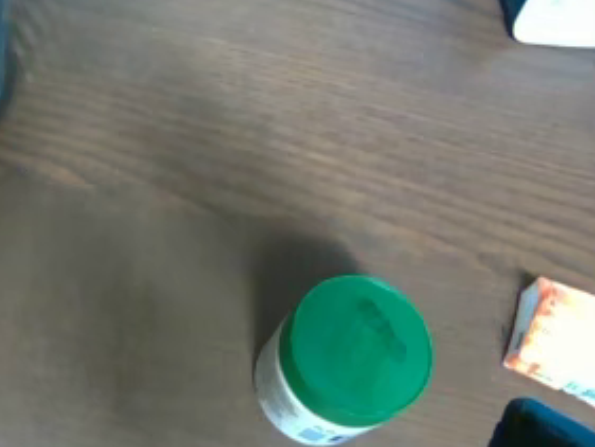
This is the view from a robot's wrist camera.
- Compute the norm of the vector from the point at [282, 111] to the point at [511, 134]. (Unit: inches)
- 6.3 in or so.
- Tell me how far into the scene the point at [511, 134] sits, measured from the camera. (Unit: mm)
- That's 513 mm.
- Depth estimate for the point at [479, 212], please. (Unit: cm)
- It's roughly 47.7 cm from the lens.
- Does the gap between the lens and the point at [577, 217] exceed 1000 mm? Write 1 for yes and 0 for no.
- 0
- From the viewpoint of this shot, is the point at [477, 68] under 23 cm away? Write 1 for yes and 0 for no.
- 0
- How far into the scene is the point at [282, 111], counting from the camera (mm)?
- The camera is 475 mm from the point at [282, 111].
